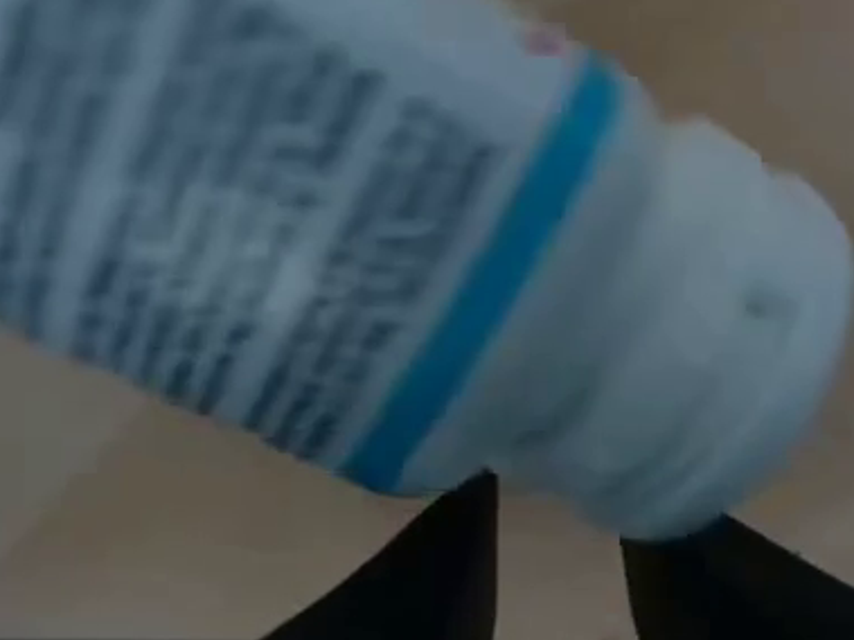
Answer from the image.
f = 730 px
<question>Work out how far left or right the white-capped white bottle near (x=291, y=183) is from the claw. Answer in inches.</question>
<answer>1.0 in to the left.</answer>
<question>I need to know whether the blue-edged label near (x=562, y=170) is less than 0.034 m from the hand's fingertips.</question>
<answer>No.</answer>
